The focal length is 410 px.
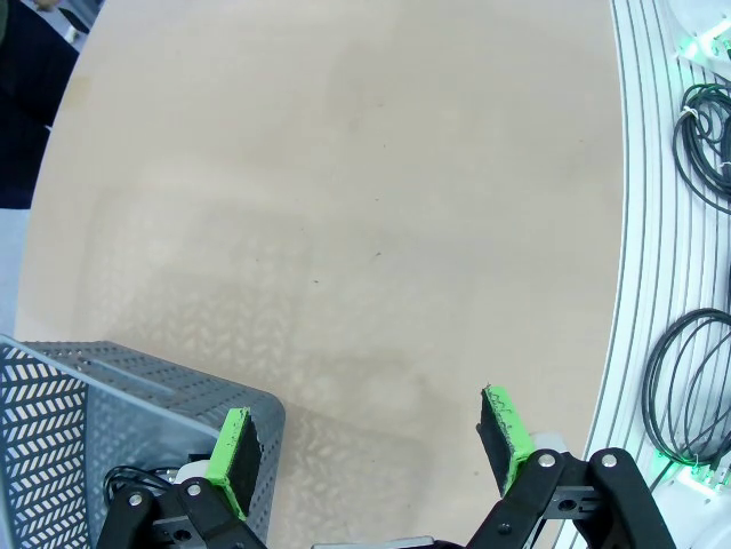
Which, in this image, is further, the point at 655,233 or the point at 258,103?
the point at 655,233

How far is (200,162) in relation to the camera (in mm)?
330

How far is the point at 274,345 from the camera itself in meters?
0.32

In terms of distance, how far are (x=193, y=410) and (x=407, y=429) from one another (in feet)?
0.57

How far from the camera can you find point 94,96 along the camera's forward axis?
334 mm

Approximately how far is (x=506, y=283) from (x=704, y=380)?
0.43 m

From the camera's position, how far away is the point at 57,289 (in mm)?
324

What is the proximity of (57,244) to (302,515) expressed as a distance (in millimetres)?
338

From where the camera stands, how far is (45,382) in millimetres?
270

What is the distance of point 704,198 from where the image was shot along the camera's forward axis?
0.45 m

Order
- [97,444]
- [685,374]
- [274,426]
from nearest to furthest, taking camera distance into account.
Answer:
[274,426], [97,444], [685,374]

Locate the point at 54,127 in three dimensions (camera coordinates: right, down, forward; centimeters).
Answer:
(-32.2, -16.5, 33.3)

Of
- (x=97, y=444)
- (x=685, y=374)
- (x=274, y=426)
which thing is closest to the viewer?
(x=274, y=426)

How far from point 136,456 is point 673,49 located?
0.95 m

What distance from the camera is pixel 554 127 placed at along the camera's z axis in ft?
1.09

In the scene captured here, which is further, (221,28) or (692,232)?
(692,232)

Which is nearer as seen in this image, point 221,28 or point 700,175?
point 221,28

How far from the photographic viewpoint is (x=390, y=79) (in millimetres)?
334

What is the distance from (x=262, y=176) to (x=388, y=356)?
0.18 m

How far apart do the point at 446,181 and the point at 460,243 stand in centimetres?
5.2

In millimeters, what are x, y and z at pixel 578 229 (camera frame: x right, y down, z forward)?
(192, -47, 326)

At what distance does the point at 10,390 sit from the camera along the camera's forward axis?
22.5 cm

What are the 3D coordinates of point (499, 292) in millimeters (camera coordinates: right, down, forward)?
(115, 7, 323)
